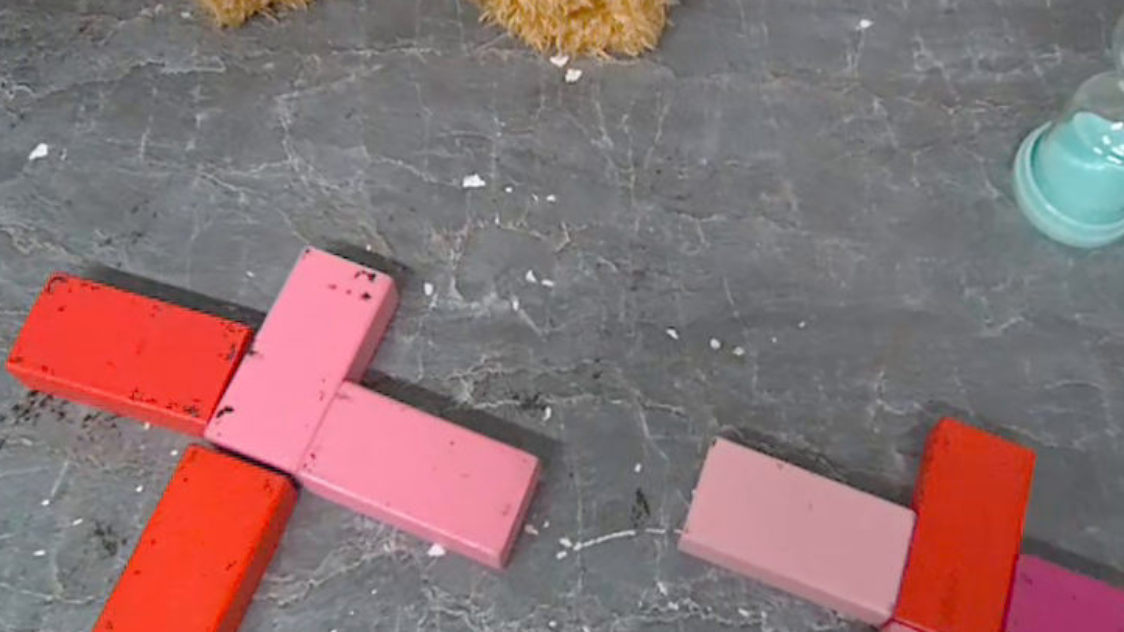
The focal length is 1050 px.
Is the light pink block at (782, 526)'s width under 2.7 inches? yes
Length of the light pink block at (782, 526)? 2.3 inches
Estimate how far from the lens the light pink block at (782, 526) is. 11.3 inches
